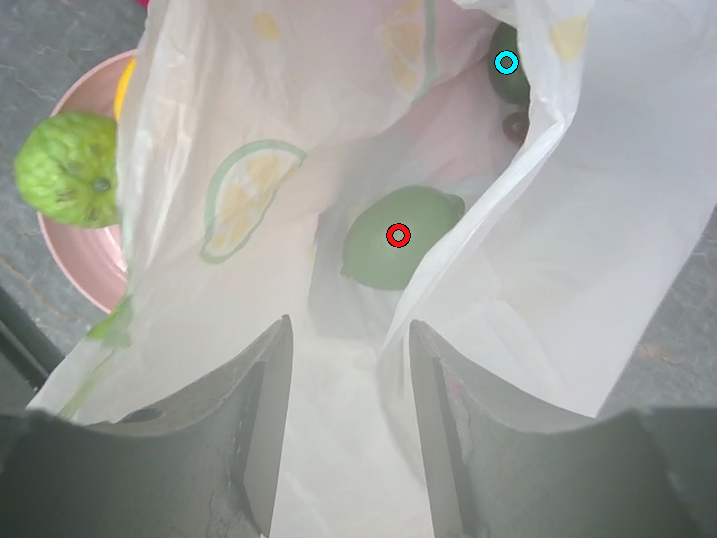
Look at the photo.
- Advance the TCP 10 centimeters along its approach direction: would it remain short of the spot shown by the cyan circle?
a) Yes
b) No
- a
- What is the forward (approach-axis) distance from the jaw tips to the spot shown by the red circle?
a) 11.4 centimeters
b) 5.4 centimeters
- a
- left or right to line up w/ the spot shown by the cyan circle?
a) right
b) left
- a
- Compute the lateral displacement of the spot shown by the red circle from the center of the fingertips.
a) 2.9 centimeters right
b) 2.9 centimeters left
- a
